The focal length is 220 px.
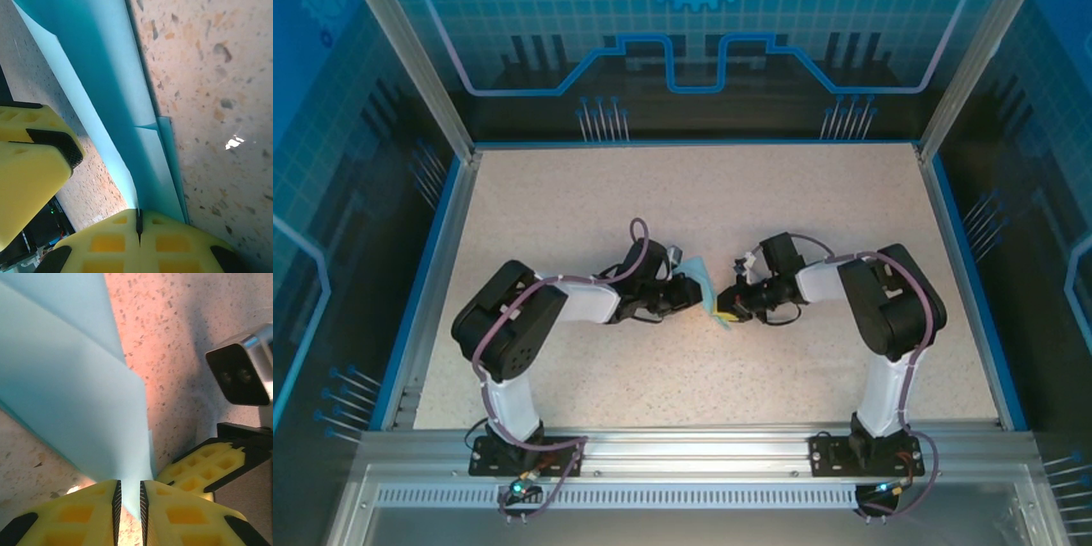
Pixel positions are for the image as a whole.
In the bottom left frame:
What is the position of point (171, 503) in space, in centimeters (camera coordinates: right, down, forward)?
(1.1, 2.9, 7.0)

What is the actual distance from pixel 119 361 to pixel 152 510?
6.5 cm

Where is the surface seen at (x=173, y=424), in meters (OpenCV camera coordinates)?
(0.025, 0.010, 0.152)

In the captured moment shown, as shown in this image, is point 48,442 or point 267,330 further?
point 267,330

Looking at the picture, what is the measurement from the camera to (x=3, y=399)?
72mm

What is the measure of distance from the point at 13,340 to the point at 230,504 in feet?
0.372

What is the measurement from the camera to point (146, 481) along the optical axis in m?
0.086

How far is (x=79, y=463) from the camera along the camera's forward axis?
0.315 feet

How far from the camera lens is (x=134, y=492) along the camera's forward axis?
12.1 cm

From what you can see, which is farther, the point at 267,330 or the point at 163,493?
the point at 267,330

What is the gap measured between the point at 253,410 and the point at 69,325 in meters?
0.276

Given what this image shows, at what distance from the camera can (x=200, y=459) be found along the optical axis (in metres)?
0.136

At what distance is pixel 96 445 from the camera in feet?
0.322

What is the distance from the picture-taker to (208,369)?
0.184 metres

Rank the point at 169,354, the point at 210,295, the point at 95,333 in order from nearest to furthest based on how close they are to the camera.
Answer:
the point at 95,333 → the point at 169,354 → the point at 210,295

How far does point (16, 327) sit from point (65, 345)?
0.018m

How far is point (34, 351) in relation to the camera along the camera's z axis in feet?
0.247
